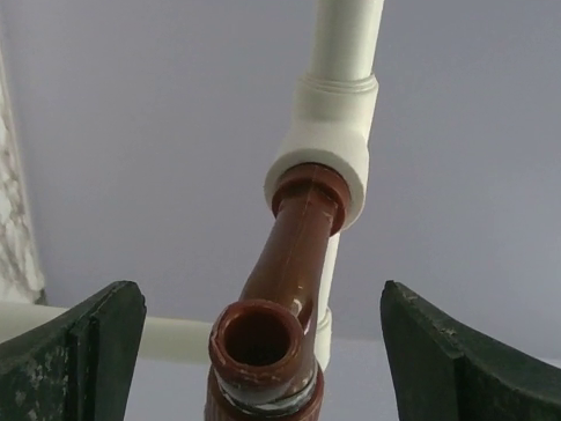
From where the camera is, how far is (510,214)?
24.95 inches

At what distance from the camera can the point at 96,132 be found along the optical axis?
2.092 ft

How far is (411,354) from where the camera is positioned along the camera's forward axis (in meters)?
0.111

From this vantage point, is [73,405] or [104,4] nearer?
[73,405]

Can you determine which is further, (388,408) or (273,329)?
(388,408)

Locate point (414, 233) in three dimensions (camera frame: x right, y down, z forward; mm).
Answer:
(176, 30, 659)

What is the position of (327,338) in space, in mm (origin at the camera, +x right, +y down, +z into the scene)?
(27, 73, 283)

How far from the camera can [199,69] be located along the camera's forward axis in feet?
1.930

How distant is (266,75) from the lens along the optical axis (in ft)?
1.913

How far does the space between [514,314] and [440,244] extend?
159 mm

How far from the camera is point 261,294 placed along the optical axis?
0.126 m

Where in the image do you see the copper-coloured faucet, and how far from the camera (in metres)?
(277,351), 0.112 metres

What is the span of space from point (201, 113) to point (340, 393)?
0.404 meters

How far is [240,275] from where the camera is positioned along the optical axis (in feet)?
2.344

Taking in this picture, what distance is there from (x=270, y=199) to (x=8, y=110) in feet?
1.832

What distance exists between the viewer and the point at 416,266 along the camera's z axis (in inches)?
26.86

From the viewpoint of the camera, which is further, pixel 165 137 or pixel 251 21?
pixel 165 137

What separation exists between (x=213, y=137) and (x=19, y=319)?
0.369 meters
